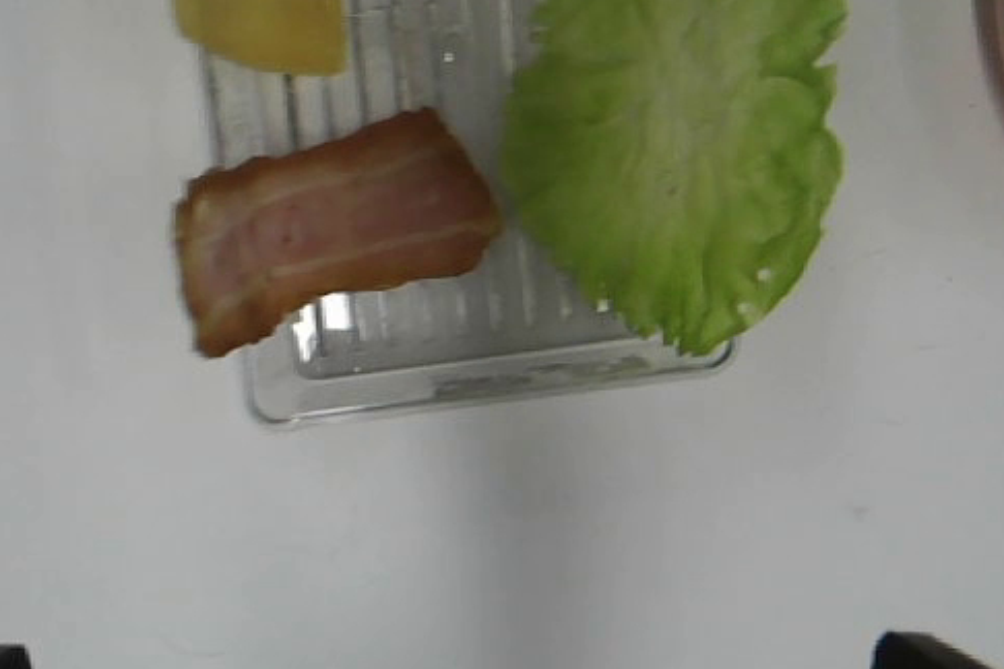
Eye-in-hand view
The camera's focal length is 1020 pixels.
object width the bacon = 4.2 cm
